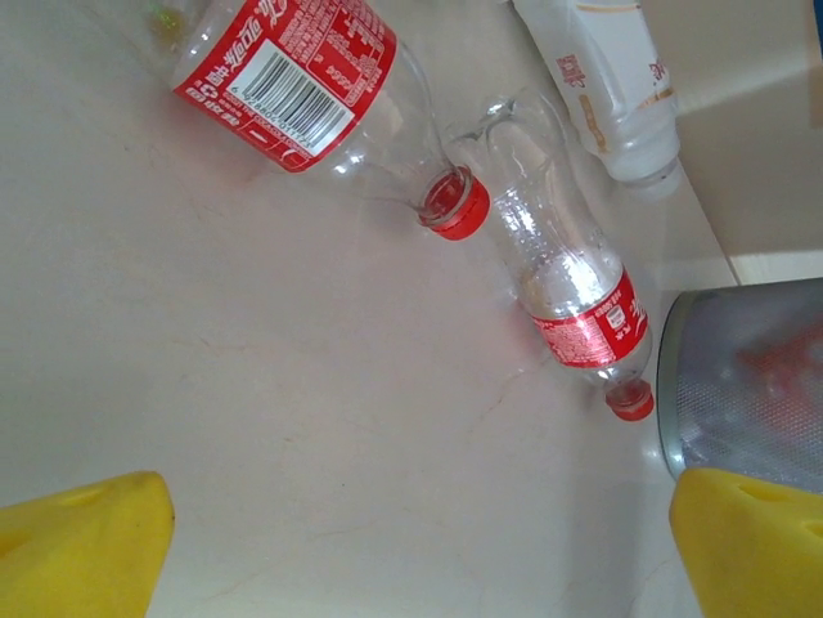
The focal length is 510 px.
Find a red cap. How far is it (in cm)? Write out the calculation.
Location: (630, 402)
Opposite edges: (613, 411), (651, 393)
Size in the image = √((651 - 613)² + (411 - 393)²) = 42 px
Actual size ≈ 2.9 cm
Depth = focal length × actual size / size in the image = 510 × 2.9 / 42 = 35.2 cm
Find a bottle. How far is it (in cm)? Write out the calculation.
Location: (575, 290)
Opposite edges: (514, 284), (607, 243)
Size in the image = √((607 - 514)² + (284 - 243)²) = 102 px
Actual size ≈ 5.5 cm
Depth = focal length × actual size / size in the image = 510 × 5.5 / 102 = 27.5 cm
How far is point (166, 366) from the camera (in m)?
0.172
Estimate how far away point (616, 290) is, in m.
0.282
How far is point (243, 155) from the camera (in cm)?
19.4
